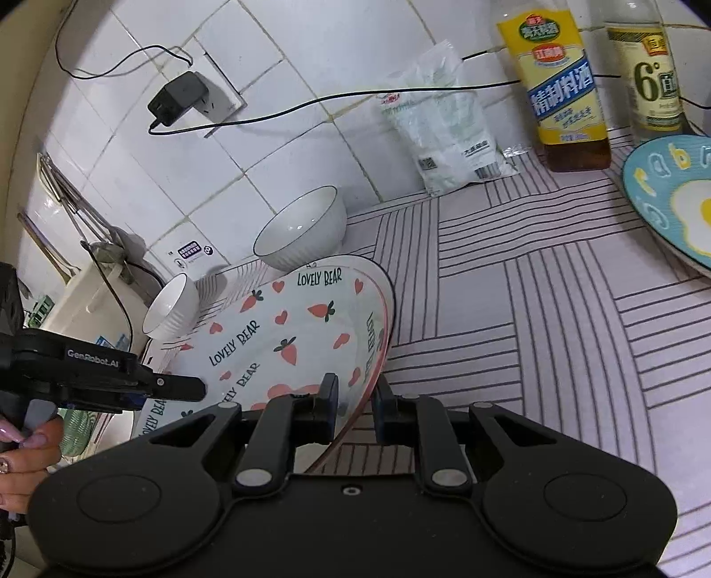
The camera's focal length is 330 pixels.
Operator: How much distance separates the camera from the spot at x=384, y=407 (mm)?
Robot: 99 mm.
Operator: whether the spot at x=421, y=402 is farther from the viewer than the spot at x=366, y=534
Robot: yes
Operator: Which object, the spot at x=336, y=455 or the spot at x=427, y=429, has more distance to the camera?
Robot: Probably the spot at x=336, y=455.
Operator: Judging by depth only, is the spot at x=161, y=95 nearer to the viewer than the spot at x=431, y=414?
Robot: no
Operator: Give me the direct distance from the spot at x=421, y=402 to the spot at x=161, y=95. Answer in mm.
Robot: ~377 mm
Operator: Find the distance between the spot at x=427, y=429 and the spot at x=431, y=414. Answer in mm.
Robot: It's about 9 mm.
